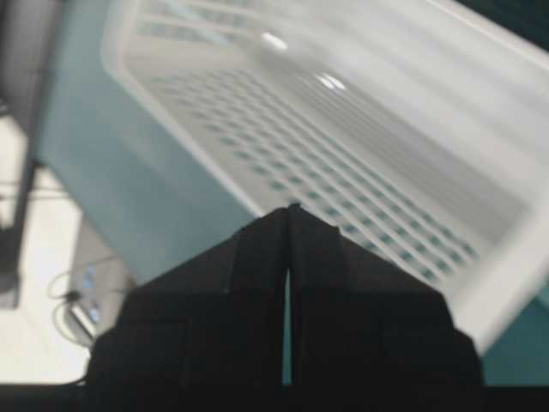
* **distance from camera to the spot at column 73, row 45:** 0.560 m.
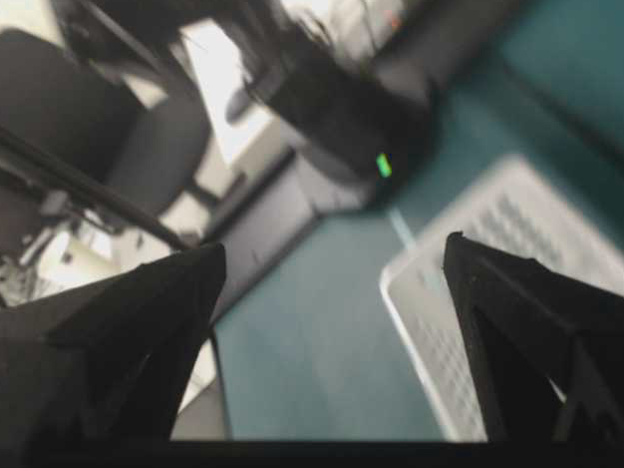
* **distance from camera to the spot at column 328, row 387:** 0.586 m.
